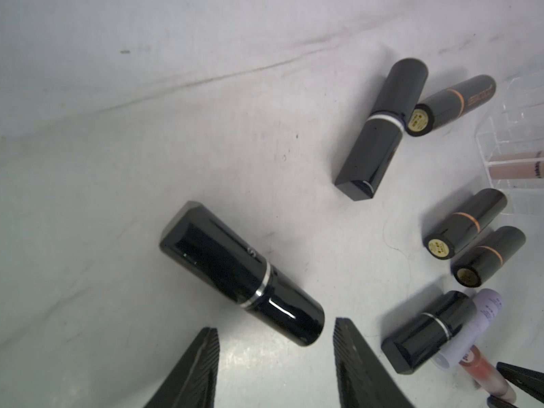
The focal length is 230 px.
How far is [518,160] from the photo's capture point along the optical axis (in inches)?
7.48

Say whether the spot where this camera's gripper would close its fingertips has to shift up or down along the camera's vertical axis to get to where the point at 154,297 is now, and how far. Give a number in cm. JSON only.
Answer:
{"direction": "up", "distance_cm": 1.8}

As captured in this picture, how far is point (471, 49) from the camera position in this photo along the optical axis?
0.595ft

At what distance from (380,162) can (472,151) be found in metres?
0.129

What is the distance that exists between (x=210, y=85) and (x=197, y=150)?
0.083ft

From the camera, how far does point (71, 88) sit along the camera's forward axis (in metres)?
0.071

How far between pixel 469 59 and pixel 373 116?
12.4 cm

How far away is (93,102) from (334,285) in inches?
5.11

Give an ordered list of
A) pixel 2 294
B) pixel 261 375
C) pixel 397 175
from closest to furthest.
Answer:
1. pixel 2 294
2. pixel 261 375
3. pixel 397 175

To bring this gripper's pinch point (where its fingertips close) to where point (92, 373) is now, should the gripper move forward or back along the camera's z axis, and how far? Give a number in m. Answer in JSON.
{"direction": "back", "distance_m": 0.019}

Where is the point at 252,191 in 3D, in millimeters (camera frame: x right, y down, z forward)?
(-9, -5, 103)

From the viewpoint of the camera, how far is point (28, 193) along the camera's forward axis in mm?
68

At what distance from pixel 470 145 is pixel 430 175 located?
5.7 cm

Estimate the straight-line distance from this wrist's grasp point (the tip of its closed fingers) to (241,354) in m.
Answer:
0.018

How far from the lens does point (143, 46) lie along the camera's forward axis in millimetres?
80

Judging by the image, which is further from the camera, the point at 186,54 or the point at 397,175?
the point at 397,175

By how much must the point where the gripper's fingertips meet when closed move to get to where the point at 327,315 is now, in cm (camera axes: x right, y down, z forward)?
(3.4, 0.6, 3.1)

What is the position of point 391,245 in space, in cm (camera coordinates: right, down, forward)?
(7.5, 2.4, 14.8)

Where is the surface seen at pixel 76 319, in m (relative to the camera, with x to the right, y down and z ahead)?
(-0.066, 0.036, 0.074)

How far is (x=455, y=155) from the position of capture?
0.583 feet

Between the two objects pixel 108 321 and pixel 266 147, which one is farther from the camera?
pixel 266 147

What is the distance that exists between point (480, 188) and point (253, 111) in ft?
0.681

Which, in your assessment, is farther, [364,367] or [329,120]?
[329,120]

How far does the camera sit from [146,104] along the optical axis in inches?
3.21

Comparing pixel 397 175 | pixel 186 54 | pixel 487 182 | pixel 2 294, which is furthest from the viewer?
pixel 487 182

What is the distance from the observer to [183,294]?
89mm

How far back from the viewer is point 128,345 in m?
0.081
